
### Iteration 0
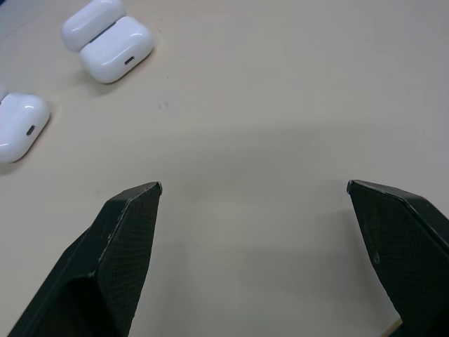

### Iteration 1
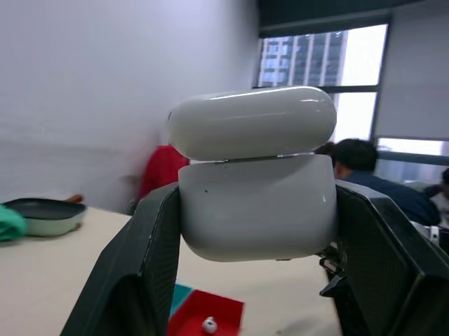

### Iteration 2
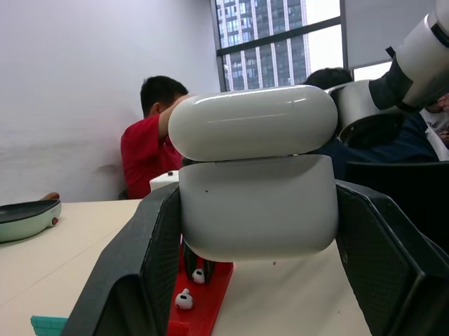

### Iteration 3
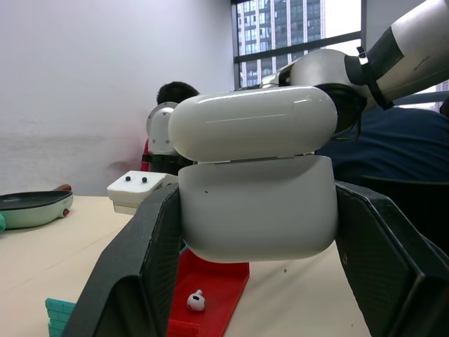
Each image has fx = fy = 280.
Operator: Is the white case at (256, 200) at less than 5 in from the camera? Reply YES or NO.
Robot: YES
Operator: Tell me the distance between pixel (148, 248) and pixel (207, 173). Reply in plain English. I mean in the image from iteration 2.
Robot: I get 1.3 in.
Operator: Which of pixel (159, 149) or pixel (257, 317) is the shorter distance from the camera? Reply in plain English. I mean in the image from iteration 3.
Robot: The closer one is pixel (257, 317).
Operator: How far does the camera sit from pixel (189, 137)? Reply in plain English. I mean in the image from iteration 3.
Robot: Depth: 3.3 in.
